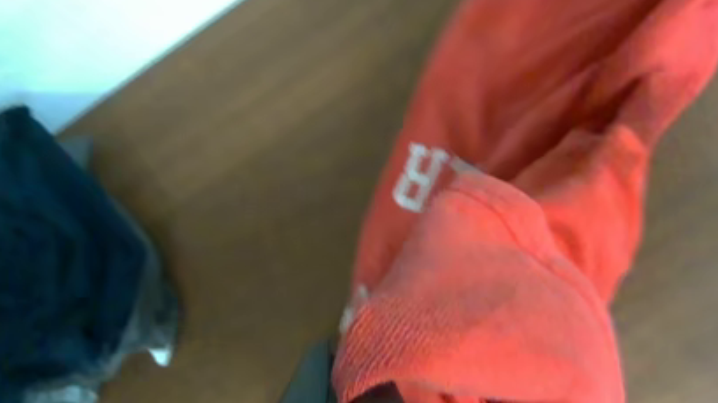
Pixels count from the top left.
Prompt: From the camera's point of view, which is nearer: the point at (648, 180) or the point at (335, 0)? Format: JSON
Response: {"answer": "point at (648, 180)"}

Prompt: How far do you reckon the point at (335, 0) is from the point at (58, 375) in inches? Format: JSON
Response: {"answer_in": 15.6}

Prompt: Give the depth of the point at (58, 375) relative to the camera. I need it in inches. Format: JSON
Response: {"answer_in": 17.8}

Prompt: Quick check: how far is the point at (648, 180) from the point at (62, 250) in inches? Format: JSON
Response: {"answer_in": 18.2}

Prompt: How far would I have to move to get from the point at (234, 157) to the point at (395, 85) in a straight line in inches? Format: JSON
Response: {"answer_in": 6.2}

